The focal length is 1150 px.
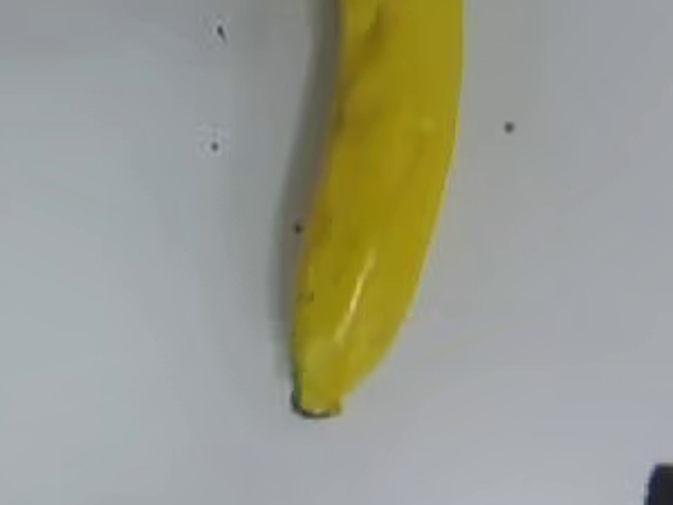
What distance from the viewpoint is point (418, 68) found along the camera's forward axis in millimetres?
302

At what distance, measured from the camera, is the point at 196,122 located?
328 mm

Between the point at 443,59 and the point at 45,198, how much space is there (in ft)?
0.388

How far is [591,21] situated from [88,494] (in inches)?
7.82

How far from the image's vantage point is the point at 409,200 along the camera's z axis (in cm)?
30.3

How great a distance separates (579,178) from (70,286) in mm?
150

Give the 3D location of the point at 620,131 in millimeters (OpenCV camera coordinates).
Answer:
(82, -35, 339)

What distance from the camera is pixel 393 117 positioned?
30.0 centimetres

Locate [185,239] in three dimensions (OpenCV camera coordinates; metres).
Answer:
(-0.044, -0.004, 0.329)

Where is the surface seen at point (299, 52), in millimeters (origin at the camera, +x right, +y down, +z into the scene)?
(-11, -58, 330)

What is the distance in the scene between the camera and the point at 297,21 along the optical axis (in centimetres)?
33.0

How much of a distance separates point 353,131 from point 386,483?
0.105 metres

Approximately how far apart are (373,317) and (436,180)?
40mm

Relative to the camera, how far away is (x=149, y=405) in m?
0.328

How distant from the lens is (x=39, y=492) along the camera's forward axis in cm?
32.6

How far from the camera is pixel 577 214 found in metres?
0.338

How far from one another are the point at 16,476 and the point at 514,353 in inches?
5.80

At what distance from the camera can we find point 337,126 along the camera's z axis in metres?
0.304
